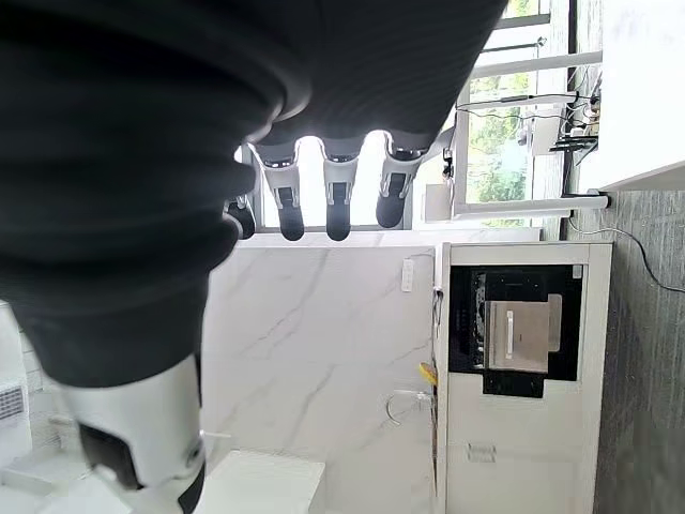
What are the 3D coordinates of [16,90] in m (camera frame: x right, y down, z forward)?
(-0.039, -0.023, 0.042)

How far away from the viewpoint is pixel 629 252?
1147 millimetres

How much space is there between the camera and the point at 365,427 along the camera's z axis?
7.274 ft

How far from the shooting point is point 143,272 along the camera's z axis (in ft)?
0.18

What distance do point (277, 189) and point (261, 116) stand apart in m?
0.09

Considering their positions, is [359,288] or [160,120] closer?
[160,120]

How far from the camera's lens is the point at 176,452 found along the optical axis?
0.246 ft

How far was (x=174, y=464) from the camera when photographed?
7.6 cm

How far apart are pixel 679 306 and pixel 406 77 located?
4.259 feet

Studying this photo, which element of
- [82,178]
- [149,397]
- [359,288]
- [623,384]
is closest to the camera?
[82,178]

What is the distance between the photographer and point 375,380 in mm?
2183

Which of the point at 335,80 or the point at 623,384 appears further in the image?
the point at 623,384

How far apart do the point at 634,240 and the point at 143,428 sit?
1.50 m

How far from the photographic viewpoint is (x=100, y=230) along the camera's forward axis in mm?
51

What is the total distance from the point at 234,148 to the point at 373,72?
3.4 centimetres

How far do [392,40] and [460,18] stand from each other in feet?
0.04

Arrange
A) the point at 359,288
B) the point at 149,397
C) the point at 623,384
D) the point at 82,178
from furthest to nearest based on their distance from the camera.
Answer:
1. the point at 359,288
2. the point at 623,384
3. the point at 149,397
4. the point at 82,178

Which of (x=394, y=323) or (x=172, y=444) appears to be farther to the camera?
(x=394, y=323)

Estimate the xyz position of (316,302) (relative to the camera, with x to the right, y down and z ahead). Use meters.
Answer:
(-0.061, 0.187, 2.151)

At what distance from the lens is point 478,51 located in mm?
76

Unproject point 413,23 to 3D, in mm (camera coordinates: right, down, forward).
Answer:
(16, -46, 62)

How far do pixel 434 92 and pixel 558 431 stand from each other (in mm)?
1666

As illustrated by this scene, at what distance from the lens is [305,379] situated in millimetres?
2211
